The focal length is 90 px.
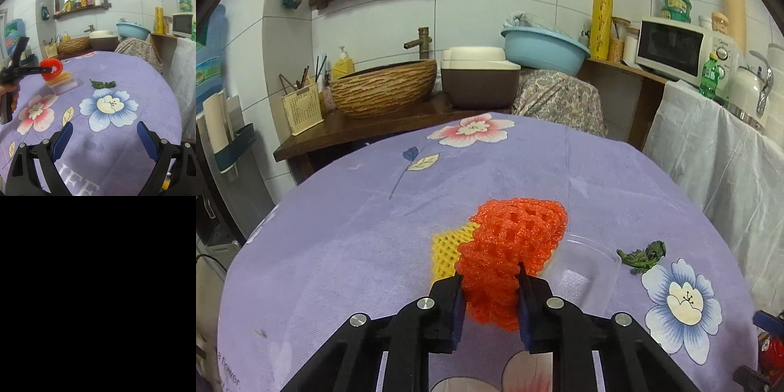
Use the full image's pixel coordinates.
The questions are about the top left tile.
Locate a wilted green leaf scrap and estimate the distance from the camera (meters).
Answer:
[103,84], 0.280 meters

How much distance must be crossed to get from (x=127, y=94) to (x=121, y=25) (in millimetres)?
773

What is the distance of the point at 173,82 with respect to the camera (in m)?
0.48

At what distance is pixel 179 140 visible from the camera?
11.5 cm

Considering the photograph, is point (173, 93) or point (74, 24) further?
point (74, 24)

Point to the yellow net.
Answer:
[64, 76]

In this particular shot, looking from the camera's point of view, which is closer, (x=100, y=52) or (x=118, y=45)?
(x=100, y=52)

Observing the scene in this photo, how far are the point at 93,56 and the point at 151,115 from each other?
0.41m

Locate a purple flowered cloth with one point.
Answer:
(127, 72)

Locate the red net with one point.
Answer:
(58, 66)

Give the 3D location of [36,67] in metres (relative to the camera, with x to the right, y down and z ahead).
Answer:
(-0.153, -0.073, 0.182)

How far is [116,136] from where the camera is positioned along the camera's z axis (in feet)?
0.51

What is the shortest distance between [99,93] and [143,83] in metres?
0.14

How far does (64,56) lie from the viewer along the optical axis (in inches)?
30.25

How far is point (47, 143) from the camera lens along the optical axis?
69 millimetres

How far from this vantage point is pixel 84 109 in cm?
21.7

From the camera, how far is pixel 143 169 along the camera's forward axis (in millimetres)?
99

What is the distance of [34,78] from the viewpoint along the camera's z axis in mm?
401

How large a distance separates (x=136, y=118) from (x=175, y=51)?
2.132ft

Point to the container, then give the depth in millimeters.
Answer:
(64, 86), 281 millimeters

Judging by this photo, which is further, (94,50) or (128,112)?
(94,50)

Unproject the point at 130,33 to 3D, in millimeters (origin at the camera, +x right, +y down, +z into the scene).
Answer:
(272, -569, 635)
